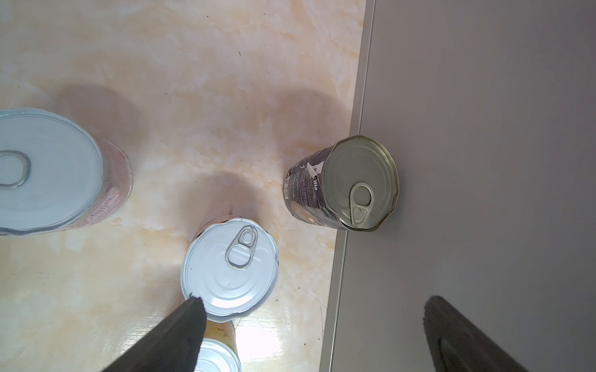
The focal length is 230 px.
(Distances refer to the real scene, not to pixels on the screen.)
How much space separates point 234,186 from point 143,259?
0.101 metres

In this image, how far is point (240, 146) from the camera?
0.846 ft

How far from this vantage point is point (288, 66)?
0.930ft

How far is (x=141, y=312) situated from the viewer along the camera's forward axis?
0.720ft

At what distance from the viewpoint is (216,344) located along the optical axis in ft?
0.600

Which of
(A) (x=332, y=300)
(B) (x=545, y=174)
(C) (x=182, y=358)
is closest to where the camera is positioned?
(C) (x=182, y=358)

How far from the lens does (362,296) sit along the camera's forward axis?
23.7cm

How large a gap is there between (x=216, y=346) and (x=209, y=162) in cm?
15.4

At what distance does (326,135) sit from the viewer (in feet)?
0.971

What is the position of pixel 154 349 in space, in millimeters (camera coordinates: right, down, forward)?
(-42, 45, 73)

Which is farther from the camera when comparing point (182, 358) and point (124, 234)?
point (124, 234)

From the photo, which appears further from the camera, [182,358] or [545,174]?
[545,174]

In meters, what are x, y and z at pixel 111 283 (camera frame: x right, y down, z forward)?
(-0.160, 0.078, 0.214)

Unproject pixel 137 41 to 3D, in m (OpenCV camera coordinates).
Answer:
(-0.154, -0.130, 0.231)

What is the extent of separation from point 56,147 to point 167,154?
0.264 feet

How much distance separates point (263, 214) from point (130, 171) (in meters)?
0.129

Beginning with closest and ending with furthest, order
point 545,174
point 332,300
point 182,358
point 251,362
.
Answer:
point 182,358 < point 545,174 < point 251,362 < point 332,300

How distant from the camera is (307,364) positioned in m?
0.270

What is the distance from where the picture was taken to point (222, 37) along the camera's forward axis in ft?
0.847

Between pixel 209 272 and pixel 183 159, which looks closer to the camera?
pixel 209 272

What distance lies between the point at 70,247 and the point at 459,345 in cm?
27.4

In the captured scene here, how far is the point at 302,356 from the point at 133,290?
18.6 cm

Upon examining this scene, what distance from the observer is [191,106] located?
243 millimetres
